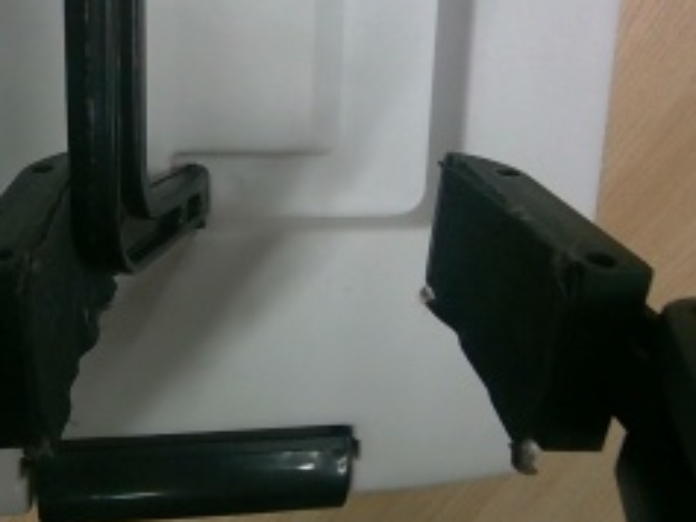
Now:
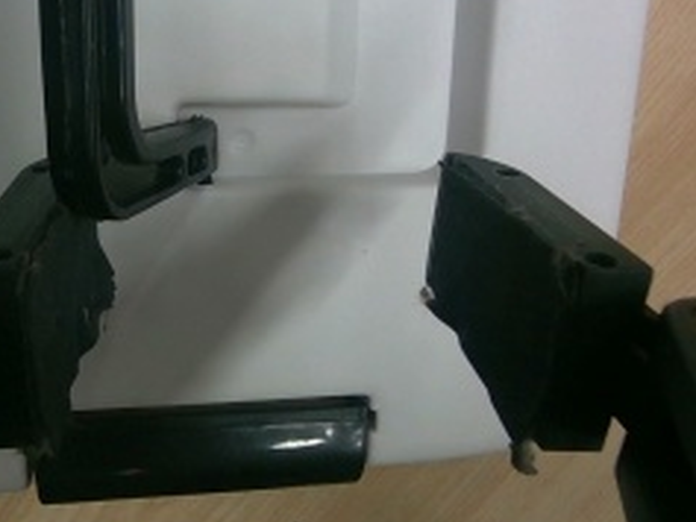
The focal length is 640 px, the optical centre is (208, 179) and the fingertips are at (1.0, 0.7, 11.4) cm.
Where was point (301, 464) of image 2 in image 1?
[289, 489]
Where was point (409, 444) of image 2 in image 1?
[392, 470]
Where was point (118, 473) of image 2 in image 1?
[114, 497]
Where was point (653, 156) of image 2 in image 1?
[625, 195]
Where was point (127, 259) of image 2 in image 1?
[130, 297]
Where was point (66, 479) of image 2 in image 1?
[64, 503]
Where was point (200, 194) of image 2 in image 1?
[195, 237]
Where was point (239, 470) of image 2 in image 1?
[229, 494]
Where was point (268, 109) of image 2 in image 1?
[258, 158]
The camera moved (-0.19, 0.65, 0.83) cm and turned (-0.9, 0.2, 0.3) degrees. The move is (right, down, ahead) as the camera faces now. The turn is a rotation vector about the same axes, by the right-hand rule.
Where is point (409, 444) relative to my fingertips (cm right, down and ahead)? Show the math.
In image 1: (392, 470)
Lens distortion: small
With the camera's turn undone = (392, 470) rotated by (0.9, -0.2, -0.3) degrees = (390, 457)
Parallax in x = 390 - 409 = -19 px
Pixels from centre = 390 - 208 = 182 px
Depth = (focal length * move right - pixels from centre * move ahead) / parallax = (640 * (-0.19) - 182 * 0.83) / (-19) = (-121.6 - 151.06) / (-19) = -272.66 / (-19) = 14.4 cm
Right of the camera = (x - centre x) * depth / focal length = (409 - 208) * 14.4 / 640 = 4.5 cm
Down from the camera = (y - centre y) * depth / focal length = (444 - 179) * 14.4 / 640 = 6.0 cm
From the fingertips = (right, down, depth) - fingertips = (4.5, 6.0, 14.4) - (1.0, 0.7, 11.4) = (3.5, 5.3, 3.0) cm
Between the fingers? no
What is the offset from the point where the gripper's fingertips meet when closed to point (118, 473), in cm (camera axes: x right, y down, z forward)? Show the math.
In image 1: (114, 497)
Lens distortion: small
With the camera's turn undone = (114, 497) rotated by (0.9, -0.2, -0.3) degrees = (114, 485)
Parallax in y = 485 - 473 = 12 px
Pixels from centre = 485 - 179 = 306 px
Depth = (focal length * move down - pixels from centre * move ahead) / parallax = (640 * 0.65 - 306 * 0.83) / 12 = (416 - 253.98) / 12 = 162.02 / 12 = 13.5 cm
Right of the camera = (x - centre x) * depth / focal length = (118 - 208) * 13.5 / 640 = -1.9 cm
Down from the camera = (y - centre y) * depth / focal length = (473 - 179) * 13.5 / 640 = 6.2 cm
From the fingertips = (right, down, depth) - fingertips = (-1.9, 6.2, 13.5) - (1.0, 0.7, 11.4) = (-2.9, 5.5, 2.1) cm
Between the fingers? no
